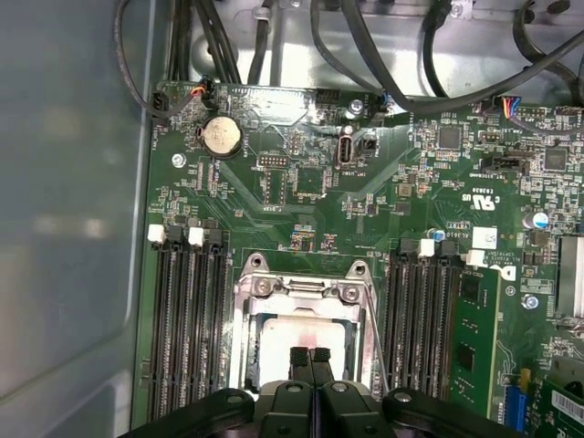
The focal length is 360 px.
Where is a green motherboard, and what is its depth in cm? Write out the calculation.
Pixel: (454, 207)
Opposite edges: (144, 255), (560, 261)
Span in pixels = sqrt((560 - 144)^2 + (261 - 255)^2) = 416 px
True span ≈ 22.5 cm
Distance from the camera = focal length * true span / span in pixels = 360 * 22.5 / 416 = 19.5 cm
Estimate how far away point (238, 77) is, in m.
0.210
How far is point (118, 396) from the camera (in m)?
0.190
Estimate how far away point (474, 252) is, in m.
0.173
